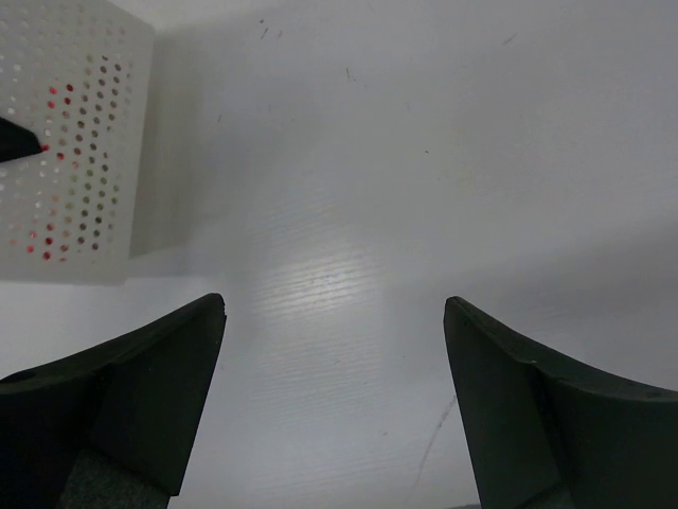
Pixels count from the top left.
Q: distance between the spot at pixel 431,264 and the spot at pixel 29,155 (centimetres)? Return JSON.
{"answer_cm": 26.6}

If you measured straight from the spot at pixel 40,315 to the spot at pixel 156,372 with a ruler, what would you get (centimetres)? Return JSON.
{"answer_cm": 37.7}

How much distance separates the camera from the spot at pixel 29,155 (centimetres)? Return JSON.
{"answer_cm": 24.0}

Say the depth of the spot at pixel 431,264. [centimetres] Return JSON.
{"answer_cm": 30.8}

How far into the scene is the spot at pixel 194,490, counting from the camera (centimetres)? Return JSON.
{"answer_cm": 34.1}

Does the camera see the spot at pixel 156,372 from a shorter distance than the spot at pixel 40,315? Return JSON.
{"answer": true}

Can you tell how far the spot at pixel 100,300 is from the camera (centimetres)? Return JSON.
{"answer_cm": 37.1}

